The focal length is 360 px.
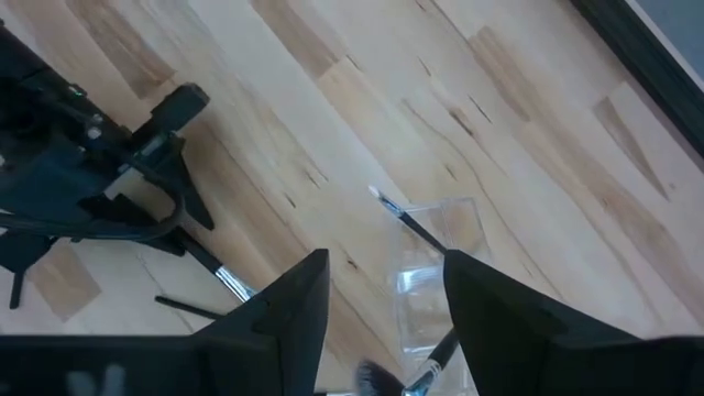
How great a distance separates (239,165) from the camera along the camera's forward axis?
1.043ft

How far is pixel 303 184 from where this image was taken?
317 mm

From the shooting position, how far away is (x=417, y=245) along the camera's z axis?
0.315m

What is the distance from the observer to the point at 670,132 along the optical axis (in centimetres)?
31.8

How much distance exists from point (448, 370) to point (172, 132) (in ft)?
0.969

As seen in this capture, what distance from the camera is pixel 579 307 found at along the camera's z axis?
31.4cm

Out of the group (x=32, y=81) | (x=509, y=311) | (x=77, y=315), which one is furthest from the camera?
(x=77, y=315)

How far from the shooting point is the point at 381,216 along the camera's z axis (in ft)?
1.037

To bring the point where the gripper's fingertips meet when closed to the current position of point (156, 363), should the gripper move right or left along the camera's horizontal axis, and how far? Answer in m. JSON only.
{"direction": "left", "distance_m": 0.031}

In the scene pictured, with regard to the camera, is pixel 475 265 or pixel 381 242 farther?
pixel 381 242

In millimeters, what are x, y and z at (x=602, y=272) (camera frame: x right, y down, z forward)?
(220, 65, 314)

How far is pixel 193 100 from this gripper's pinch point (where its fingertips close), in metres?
0.207

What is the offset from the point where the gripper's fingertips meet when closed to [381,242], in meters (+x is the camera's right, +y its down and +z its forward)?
(0.014, 0.020, 0.206)

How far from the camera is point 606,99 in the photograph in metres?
0.319

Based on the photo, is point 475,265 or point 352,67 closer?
point 475,265

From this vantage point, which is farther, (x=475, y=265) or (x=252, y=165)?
(x=252, y=165)

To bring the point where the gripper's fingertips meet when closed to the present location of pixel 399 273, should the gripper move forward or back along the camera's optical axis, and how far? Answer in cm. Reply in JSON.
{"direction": "forward", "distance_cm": 20.5}

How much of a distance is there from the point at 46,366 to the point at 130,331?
338 millimetres

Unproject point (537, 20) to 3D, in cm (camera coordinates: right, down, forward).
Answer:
(16.6, -16.1, 32.1)

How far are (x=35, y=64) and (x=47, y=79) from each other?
0.040 feet

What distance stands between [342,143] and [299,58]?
86 mm

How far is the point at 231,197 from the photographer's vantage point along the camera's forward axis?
317 millimetres

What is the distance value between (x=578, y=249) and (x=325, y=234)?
0.224 m

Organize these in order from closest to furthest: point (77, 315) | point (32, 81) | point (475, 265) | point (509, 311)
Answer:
point (509, 311), point (475, 265), point (32, 81), point (77, 315)

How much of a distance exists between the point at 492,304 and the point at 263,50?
311 mm

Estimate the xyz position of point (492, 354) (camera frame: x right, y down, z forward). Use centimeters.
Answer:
(3.0, 3.4, 7.7)

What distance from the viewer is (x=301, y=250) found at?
31.5 centimetres
